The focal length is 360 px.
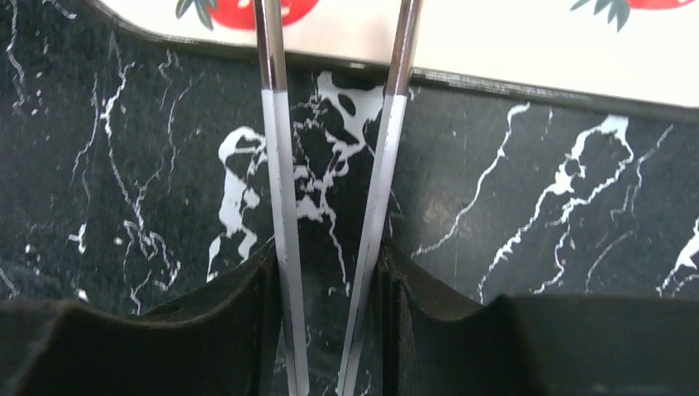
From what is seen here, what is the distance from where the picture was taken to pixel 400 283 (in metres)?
0.092

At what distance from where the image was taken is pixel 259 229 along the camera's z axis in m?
0.165

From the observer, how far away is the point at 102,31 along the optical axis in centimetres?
14.2

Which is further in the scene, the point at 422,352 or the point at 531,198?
the point at 531,198

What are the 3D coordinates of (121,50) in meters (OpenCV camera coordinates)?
(-0.092, -0.060, 0.144)

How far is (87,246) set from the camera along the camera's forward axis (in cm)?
17.7

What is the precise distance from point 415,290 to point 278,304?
0.193 ft

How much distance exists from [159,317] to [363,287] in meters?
0.092

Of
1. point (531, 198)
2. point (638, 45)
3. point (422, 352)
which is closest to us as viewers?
point (422, 352)

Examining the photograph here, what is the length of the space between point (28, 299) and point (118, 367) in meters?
0.211

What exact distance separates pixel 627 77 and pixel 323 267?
141 millimetres

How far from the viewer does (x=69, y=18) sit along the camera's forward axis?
5.56 inches

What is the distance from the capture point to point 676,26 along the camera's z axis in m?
0.121

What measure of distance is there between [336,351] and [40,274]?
160 millimetres

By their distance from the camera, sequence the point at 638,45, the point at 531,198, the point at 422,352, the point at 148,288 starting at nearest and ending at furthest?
the point at 422,352, the point at 638,45, the point at 531,198, the point at 148,288

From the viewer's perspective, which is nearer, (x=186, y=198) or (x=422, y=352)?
(x=422, y=352)

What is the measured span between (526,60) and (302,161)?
94mm

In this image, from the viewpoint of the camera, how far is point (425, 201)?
6.07 inches

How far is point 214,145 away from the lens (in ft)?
0.504

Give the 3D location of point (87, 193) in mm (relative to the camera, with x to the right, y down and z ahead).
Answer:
(-123, -2, 167)

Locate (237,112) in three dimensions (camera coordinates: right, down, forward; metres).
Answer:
(-0.046, -0.035, 0.148)

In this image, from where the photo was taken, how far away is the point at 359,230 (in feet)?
0.530

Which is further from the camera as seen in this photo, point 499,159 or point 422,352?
point 499,159
